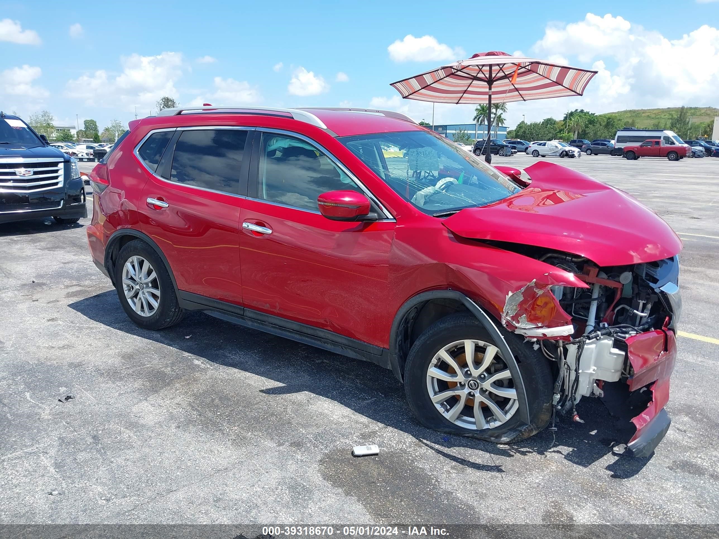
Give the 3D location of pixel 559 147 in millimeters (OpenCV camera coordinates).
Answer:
(17719, -10820, 50906)

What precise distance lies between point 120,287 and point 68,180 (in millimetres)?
5796

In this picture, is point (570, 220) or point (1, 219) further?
point (1, 219)

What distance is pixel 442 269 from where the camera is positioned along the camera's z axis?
3.16 meters

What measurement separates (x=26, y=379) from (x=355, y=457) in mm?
2573

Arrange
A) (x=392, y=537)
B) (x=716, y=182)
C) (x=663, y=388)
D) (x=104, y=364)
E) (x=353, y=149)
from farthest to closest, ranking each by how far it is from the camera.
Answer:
(x=716, y=182) → (x=104, y=364) → (x=353, y=149) → (x=663, y=388) → (x=392, y=537)

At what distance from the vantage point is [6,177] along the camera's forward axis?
9031mm

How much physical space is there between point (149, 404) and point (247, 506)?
1.34 meters

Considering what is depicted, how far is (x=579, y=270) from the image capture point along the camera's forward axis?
3.00m

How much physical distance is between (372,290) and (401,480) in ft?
3.65

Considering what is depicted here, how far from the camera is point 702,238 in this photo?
934 centimetres

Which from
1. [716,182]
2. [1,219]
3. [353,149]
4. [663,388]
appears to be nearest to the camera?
[663,388]

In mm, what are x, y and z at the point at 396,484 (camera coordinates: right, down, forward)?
(188, 1089, 2904)

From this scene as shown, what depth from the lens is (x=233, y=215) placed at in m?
4.11

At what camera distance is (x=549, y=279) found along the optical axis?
9.17 ft

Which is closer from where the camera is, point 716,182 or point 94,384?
point 94,384

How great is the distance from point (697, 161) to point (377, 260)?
47.3 m

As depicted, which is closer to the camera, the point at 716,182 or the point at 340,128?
the point at 340,128

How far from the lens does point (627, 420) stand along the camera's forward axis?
10.3 feet

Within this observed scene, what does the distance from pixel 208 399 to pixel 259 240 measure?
1.12 metres

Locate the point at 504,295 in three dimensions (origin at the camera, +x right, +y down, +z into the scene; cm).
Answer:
(73, 13, 290)

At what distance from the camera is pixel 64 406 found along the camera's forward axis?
3.73 m

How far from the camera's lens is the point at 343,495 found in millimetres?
2811
